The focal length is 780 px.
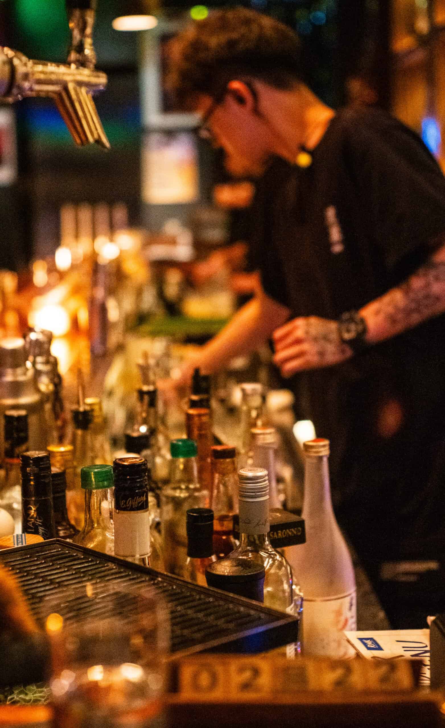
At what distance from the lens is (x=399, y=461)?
6.39ft

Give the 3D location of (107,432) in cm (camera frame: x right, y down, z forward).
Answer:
(-25, 15, 170)

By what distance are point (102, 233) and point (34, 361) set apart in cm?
747

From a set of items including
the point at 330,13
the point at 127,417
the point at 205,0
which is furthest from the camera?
the point at 205,0

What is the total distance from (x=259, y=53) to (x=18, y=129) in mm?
7988

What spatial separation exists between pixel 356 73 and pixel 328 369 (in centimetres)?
332

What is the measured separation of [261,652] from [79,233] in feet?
30.4

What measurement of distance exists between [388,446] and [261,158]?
0.90m

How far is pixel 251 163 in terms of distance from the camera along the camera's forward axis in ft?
7.48

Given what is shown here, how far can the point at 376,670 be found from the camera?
51cm

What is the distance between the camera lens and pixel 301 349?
1.82 m

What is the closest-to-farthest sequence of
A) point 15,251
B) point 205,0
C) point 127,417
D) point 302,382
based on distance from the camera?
point 127,417 → point 302,382 → point 205,0 → point 15,251

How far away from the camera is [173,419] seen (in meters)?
2.13

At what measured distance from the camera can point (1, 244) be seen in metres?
9.38

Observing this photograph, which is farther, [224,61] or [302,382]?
[302,382]

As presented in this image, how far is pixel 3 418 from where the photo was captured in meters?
1.22

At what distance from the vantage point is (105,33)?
9312 mm

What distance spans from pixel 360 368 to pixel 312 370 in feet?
0.66

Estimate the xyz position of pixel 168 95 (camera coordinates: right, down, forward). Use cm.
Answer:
(-62, -313, 907)

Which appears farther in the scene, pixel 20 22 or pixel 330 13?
pixel 20 22

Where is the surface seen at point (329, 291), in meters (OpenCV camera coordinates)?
(0.28, -0.19, 2.01)

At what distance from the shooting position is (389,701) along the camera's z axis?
48 centimetres
